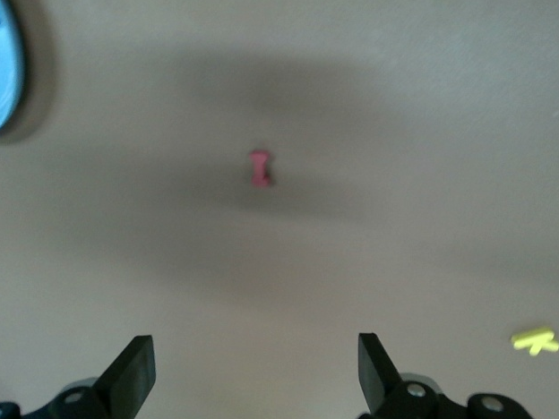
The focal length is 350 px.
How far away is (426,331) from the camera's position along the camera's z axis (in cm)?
34.2

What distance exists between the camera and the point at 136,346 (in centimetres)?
13.6

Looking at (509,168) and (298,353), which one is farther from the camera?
(298,353)

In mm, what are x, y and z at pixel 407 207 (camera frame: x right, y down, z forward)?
(111, -2, 302)

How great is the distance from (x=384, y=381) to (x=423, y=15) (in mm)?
250

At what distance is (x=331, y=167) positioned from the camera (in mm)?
303

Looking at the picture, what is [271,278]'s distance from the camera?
0.356 metres

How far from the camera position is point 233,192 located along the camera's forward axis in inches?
12.99

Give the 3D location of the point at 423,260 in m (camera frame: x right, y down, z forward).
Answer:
(0.132, 0.047, 0.316)

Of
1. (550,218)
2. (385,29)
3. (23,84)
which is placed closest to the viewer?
(385,29)

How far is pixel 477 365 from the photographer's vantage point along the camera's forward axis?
13.55 inches

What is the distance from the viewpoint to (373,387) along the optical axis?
0.124m

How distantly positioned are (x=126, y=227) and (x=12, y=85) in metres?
0.165

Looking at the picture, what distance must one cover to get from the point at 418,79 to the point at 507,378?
0.305 m

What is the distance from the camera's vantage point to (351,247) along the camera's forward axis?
0.326m

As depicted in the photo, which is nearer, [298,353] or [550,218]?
[550,218]

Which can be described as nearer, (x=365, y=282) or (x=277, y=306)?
(x=365, y=282)

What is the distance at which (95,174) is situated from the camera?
35.3cm

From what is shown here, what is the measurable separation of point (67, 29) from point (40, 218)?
0.673ft

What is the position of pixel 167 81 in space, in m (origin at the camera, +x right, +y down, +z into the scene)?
(-0.098, -0.113, 0.304)

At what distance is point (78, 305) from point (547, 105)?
0.519 meters

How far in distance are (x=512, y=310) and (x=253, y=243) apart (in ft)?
0.822

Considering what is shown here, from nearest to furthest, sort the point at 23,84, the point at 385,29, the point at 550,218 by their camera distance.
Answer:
the point at 385,29, the point at 550,218, the point at 23,84
